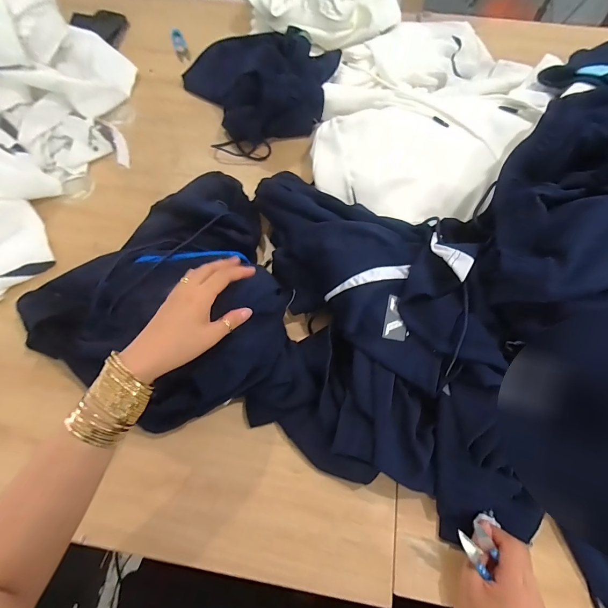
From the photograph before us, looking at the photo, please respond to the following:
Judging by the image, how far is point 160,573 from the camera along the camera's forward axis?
19.67 inches

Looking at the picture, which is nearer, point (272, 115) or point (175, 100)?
point (272, 115)

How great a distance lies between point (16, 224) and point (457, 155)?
710 mm

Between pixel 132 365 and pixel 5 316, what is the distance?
12.81 inches

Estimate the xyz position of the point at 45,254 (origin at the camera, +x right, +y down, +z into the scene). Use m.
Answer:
(-0.409, -0.079, 0.527)

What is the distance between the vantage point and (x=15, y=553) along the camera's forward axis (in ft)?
0.852

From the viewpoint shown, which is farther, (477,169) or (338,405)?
(477,169)

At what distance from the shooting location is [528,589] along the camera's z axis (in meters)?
0.318

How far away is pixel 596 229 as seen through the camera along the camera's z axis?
0.323m

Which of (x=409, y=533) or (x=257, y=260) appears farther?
(x=257, y=260)

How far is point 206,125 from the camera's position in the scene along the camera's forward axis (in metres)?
0.660

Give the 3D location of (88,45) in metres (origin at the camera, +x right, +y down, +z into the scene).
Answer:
(-0.446, -0.533, 0.689)

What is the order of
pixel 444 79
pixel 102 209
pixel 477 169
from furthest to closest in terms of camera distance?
1. pixel 444 79
2. pixel 102 209
3. pixel 477 169

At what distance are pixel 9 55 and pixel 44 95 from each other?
7.6cm

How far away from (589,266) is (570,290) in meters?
0.029

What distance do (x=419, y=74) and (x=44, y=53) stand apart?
0.707 m

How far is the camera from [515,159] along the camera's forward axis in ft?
1.366

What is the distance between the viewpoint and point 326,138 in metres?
0.555

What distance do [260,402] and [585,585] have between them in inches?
15.75

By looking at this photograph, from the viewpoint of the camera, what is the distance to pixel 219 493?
1.290ft

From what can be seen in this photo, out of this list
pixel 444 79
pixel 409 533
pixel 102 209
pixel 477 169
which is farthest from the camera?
pixel 444 79

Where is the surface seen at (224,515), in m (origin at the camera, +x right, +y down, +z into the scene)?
(-0.091, 0.243, 0.382)

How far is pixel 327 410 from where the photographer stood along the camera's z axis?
39.4 cm
